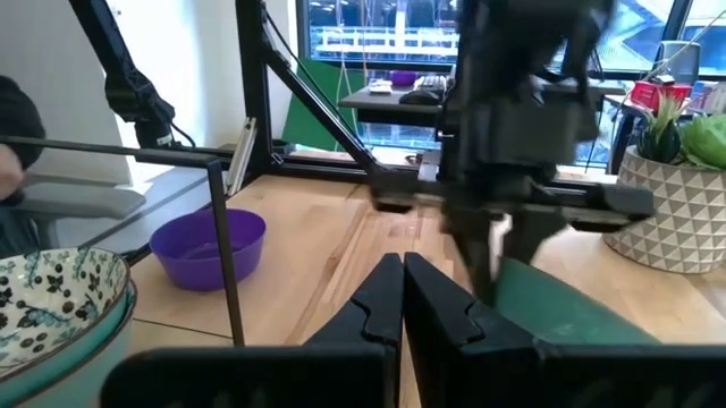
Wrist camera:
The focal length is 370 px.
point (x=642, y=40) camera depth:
2882 mm
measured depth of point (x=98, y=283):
225 mm
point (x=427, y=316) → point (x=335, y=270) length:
362 mm
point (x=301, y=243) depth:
483 mm
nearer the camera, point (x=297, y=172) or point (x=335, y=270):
Point (x=335, y=270)
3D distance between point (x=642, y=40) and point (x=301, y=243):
3566 mm
